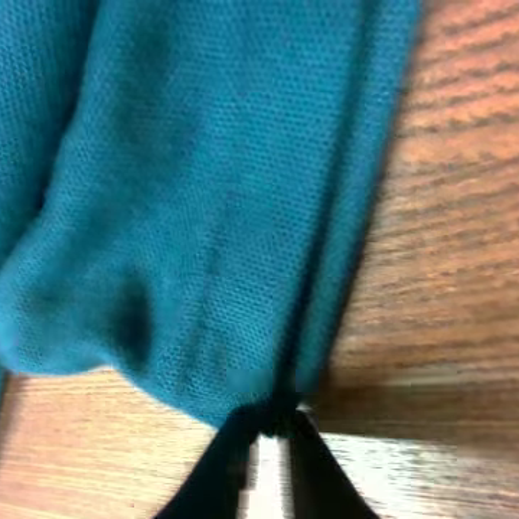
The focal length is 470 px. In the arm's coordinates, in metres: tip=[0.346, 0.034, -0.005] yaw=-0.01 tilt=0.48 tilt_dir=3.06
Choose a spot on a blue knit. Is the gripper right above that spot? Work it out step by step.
Blue knit: pixel (94, 160)
Going straight down, the gripper lands at: (271, 423)
Error right in the picture: about -0.036 m
Error up in the picture: about 0.052 m
Picture right, in the arm's axes = (cos(yaw), sin(yaw)) = (cos(-0.01), sin(-0.01)) = (1.000, -0.010)
Picture up, in the arm's axes = (-sin(yaw), cos(yaw)) = (0.010, 1.000)
Move = error right * picture right + error up * picture up = -0.036 * (1.000, -0.010) + 0.052 * (0.010, 1.000) = (-0.035, 0.052) m
New position = tip + move = (0.346, 0.034) + (-0.035, 0.052) = (0.311, 0.086) m
Distance to move = sqrt((-0.035)^2 + 0.052^2) = 0.063 m
Lined up (within 0.02 m)? 0.063 >= 0.02, so no
